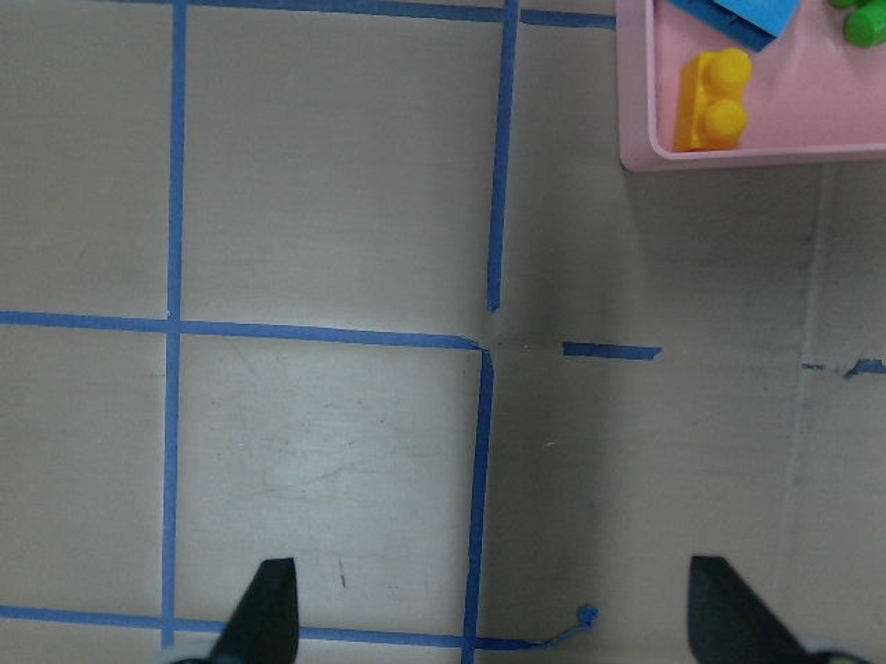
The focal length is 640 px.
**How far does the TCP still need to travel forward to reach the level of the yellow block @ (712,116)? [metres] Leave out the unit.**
0.276

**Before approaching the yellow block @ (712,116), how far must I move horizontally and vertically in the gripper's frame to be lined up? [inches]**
right: 6.2, up: 6.6

